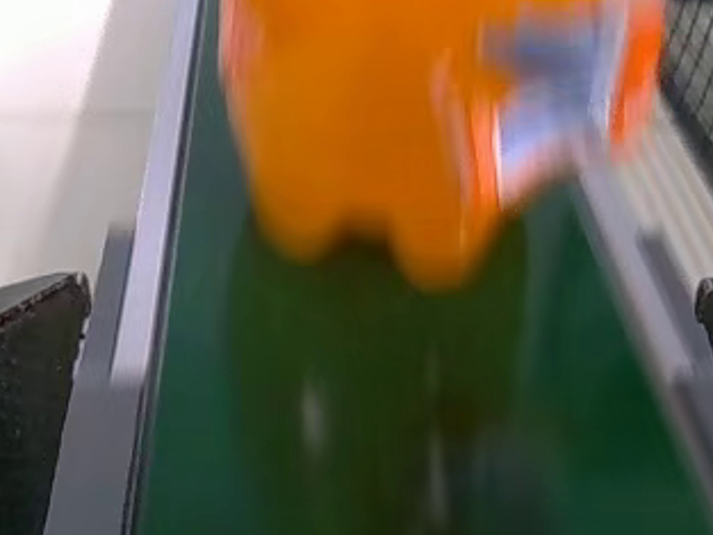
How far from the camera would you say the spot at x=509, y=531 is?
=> 0.131 m
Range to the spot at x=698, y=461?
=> 0.139 m
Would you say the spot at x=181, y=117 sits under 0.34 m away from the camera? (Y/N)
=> Y
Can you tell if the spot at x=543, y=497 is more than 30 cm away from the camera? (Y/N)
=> N
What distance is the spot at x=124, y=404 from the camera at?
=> 0.142 m
